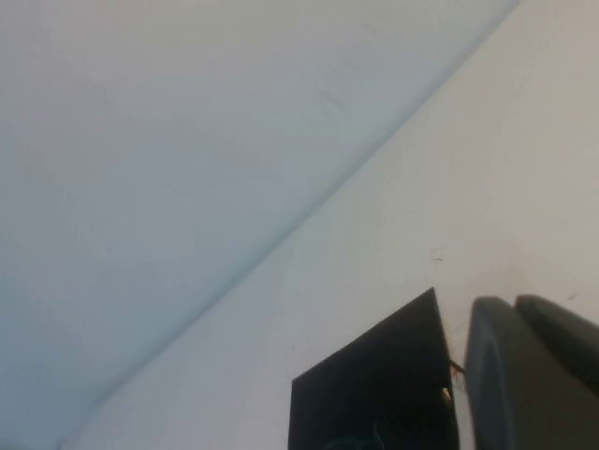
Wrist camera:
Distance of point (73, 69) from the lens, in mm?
632
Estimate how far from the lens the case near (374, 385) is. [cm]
44.7
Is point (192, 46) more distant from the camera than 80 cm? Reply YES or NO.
NO
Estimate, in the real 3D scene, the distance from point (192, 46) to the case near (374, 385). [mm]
416
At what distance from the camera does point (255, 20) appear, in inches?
24.6
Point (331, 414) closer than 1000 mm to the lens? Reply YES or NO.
YES
